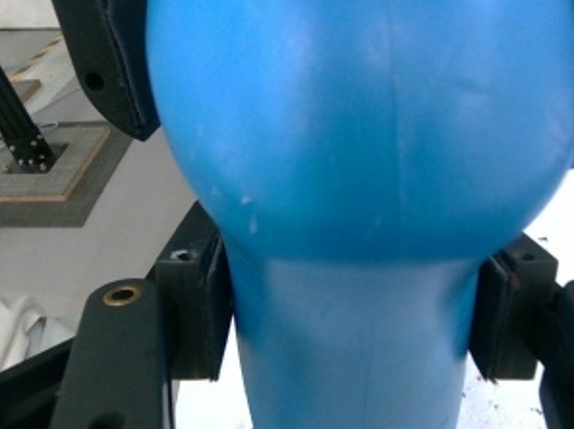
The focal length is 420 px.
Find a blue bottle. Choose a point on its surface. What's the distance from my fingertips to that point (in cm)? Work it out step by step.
Where the fingertips would meet: at (330, 220), depth ~ 11.2 cm
Blue bottle: at (370, 87), depth ~ 4.3 cm
Ahead = object depth - fingertip depth = 4.3 - 11.2 = -6.9 cm
Right of the fingertips ~ -0.1 cm
Down from the fingertips ~ -1.8 cm
Total distance = sqrt(ahead**2 + right**2 + down**2) = sqrt((-6.9)**2 + (-0.1)**2 + (-1.8)**2) = 7.1 cm
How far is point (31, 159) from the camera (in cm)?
150.2
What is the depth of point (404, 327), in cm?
6.4
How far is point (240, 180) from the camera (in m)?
0.049
